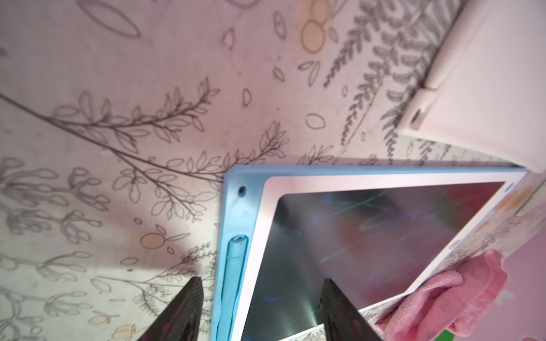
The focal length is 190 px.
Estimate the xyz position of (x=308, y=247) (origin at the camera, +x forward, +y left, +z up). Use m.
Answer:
(0.116, -0.025, -0.041)

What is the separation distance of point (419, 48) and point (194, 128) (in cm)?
9.1

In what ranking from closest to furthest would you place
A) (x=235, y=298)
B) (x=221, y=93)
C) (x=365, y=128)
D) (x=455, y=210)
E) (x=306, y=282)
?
(x=221, y=93)
(x=365, y=128)
(x=235, y=298)
(x=306, y=282)
(x=455, y=210)

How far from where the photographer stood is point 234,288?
113mm

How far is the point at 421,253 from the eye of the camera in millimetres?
194

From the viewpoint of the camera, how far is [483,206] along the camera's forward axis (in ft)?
0.599

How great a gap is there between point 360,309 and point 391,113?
0.802ft

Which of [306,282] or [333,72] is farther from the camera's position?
[306,282]

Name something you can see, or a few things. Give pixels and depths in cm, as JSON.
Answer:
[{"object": "screen", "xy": [369, 236], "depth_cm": 13.3}, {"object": "blue stylus", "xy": [235, 266], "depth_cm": 10.1}]

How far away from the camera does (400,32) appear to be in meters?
0.069

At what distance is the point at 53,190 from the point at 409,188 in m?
0.165

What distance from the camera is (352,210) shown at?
0.361 ft

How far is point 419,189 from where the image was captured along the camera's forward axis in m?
0.122

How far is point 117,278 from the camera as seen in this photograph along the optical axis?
85 millimetres

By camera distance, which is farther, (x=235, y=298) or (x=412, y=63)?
(x=235, y=298)

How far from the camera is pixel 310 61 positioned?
6.4cm

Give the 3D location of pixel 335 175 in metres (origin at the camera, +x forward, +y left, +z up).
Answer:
(0.091, -0.033, 0.000)
